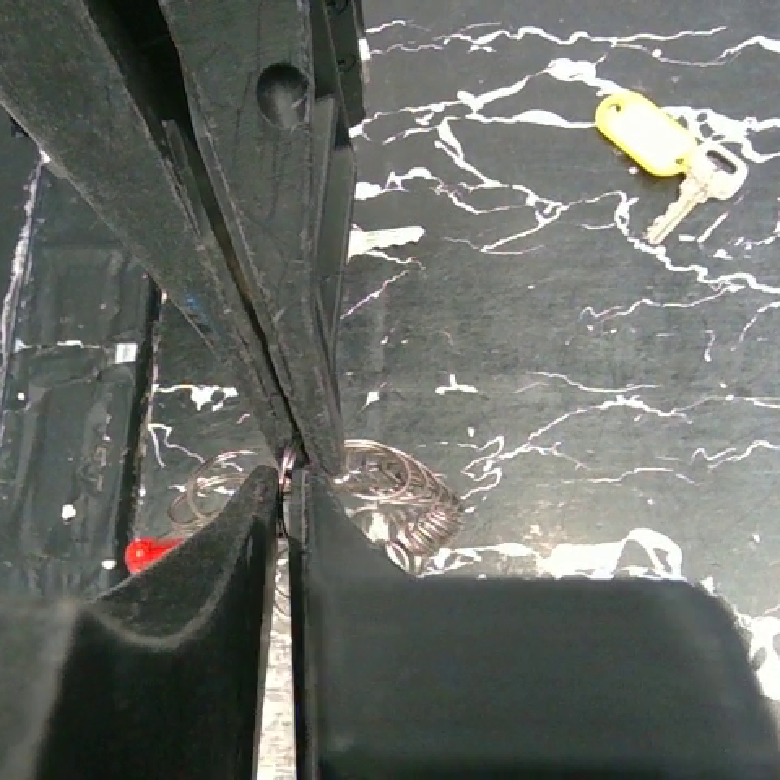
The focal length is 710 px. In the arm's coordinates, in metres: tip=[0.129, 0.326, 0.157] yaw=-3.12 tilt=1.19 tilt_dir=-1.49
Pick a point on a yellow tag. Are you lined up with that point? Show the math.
Yellow tag: at (636, 125)
Spot straight below the gripper: (349, 546)
Error right in the image ≈ 0.131 m
Error up in the image ≈ 0.173 m
Image right, in the arm's axes = (cos(yaw), sin(yaw)) = (cos(-3.12), sin(-3.12)) = (-1.000, -0.022)
Image up, in the arm's axes = (-sin(yaw), cos(yaw)) = (0.022, -1.000)
Move = error right × image right + error up × image up = 0.131 × (-1.000, -0.022) + 0.173 × (0.022, -1.000) = (-0.127, -0.176) m
New position = tip + move = (0.129, 0.326) + (-0.127, -0.176) = (0.002, 0.150) m
Distance to move = √((-0.127)² + (-0.176)²) = 0.217 m
Lined up (within 0.02 m)? 0.217 ≥ 0.02, so no
